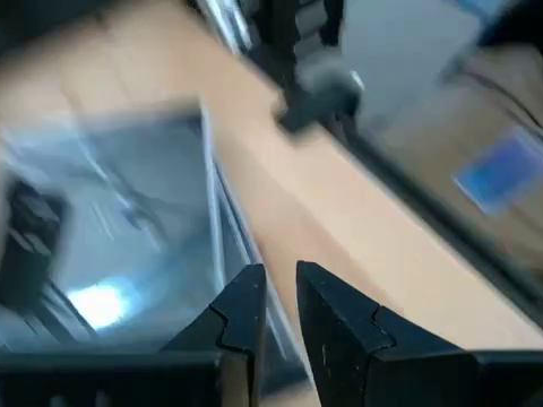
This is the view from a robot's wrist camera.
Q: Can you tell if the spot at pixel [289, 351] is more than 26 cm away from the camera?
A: no
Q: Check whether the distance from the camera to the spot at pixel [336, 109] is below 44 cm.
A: yes
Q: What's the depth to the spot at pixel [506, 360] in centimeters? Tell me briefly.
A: The spot at pixel [506, 360] sits about 3.7 cm away.
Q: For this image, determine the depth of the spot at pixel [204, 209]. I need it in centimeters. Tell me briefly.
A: I'd estimate 21.3 cm.
